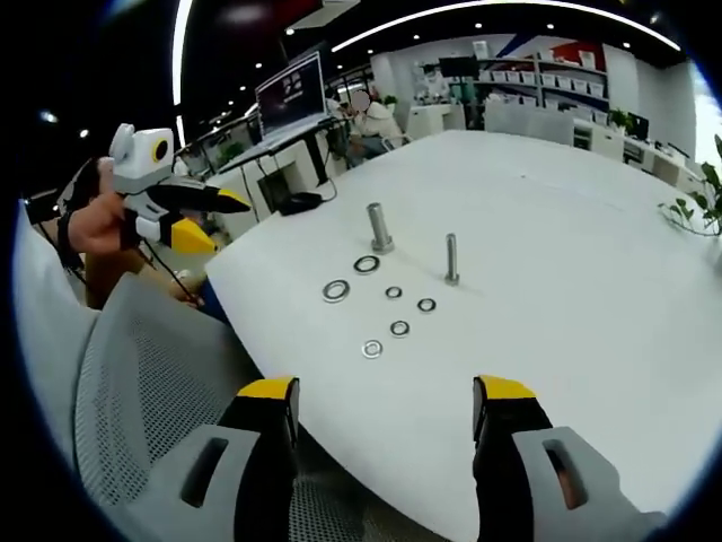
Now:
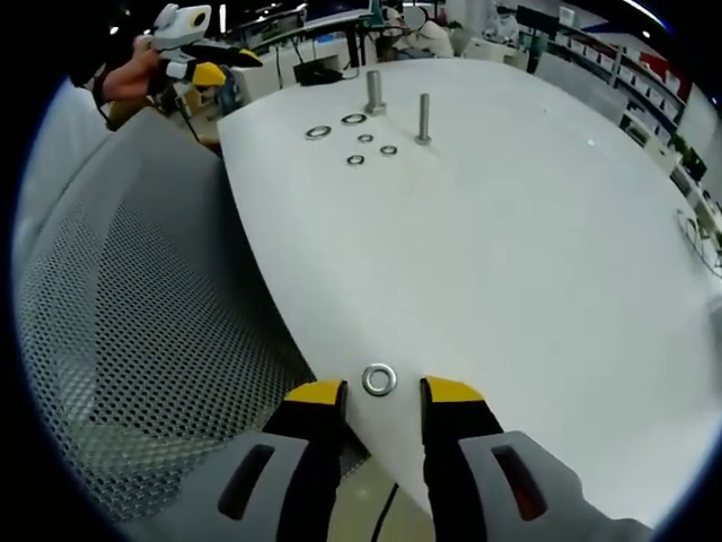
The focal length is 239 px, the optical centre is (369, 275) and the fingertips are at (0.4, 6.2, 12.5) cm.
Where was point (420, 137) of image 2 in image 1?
[449, 277]
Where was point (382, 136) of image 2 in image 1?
[408, 283]
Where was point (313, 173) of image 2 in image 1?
[359, 354]
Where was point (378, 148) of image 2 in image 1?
[414, 304]
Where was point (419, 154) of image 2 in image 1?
[457, 299]
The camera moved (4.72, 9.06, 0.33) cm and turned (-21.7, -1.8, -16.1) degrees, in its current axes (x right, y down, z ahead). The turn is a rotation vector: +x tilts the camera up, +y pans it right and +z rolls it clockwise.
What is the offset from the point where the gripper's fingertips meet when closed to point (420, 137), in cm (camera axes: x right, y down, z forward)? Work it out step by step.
In image 1: (449, 277)
Lens distortion: too large to triangulate
Depth by eye ≈ 23.4 cm
Right of the camera ≈ 5.7 cm
Down from the camera ≈ -15.6 cm
From the fingertips = (right, down, depth) - fingertips = (5.7, -15.6, 23.4) - (0.4, 6.2, 12.5) = (5.3, -21.8, 10.9) cm
Between the fingers? no
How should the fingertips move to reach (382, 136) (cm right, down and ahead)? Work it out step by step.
In image 1: (408, 283)
Lens distortion: too large to triangulate
Depth by eye ≈ 25.2 cm
Right of the camera ≈ 1.6 cm
Down from the camera ≈ -16.6 cm
From the fingertips = (right, down, depth) - fingertips = (1.6, -16.6, 25.2) - (0.4, 6.2, 12.5) = (1.2, -22.8, 12.7) cm
Between the fingers? no
